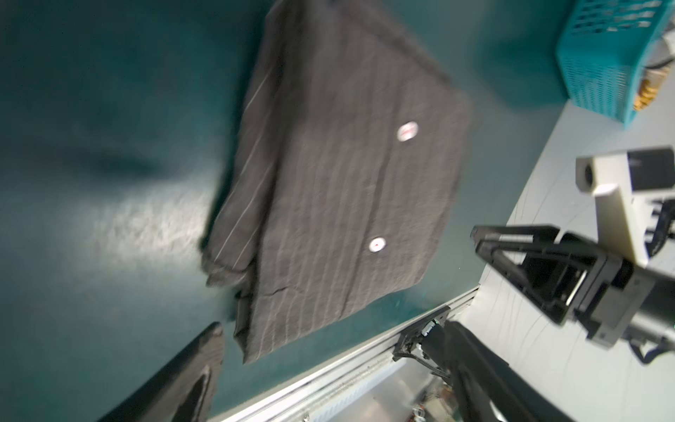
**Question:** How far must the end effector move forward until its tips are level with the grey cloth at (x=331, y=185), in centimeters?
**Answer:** 8.8 centimeters

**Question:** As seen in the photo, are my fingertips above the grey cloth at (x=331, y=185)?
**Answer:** no

